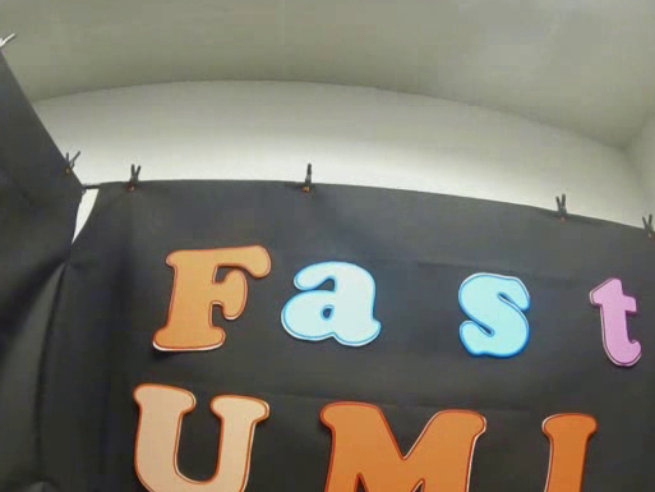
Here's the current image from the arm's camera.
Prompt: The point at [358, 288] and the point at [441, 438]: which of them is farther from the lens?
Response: The point at [358, 288] sits farther back.

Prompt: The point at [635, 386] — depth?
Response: It's about 61.2 cm away.

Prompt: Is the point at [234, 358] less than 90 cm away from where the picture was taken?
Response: yep

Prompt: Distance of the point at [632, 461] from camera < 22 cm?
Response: nope

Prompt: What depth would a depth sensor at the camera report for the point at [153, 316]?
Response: Maybe 67.5 cm.

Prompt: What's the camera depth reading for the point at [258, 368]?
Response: About 63.5 cm.

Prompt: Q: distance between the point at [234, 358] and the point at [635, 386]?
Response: Approximately 79.6 cm.

